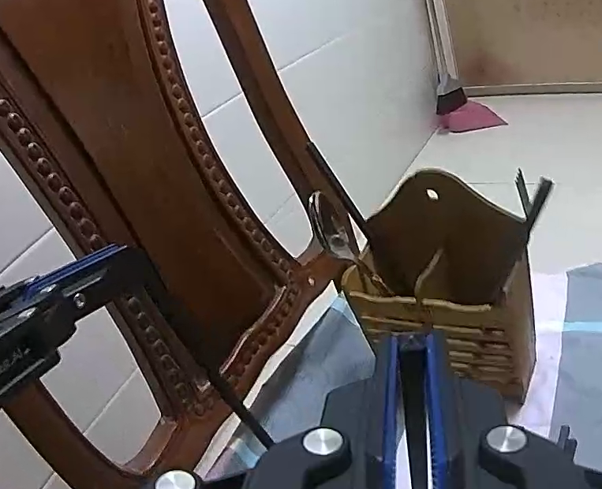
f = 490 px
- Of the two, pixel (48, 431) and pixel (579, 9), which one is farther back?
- Pixel (579, 9).
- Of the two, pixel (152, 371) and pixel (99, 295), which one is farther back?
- Pixel (152, 371).
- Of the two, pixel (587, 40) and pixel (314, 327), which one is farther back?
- Pixel (587, 40).
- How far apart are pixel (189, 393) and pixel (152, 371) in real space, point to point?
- ~1.6 in.
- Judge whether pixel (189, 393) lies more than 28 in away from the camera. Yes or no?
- No.
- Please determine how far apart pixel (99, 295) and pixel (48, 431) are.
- ~7.3 in.
